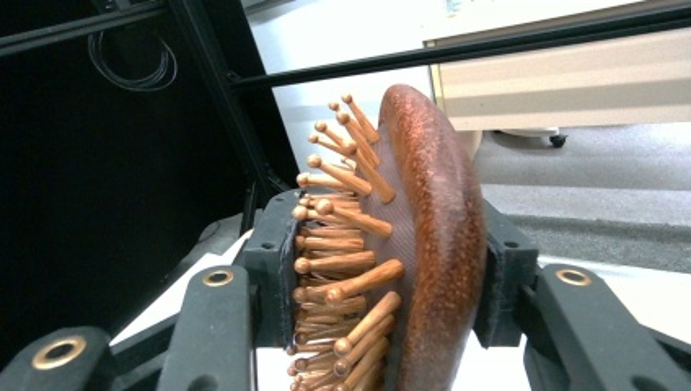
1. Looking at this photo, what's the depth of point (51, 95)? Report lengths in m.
1.054 meters.
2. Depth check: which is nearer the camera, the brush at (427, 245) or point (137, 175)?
The brush at (427, 245).
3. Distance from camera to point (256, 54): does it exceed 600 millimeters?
Yes.
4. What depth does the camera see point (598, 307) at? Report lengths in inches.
2.5 inches.
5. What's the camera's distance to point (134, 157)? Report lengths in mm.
1268 millimeters.
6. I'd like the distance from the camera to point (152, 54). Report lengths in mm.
1275 millimeters.
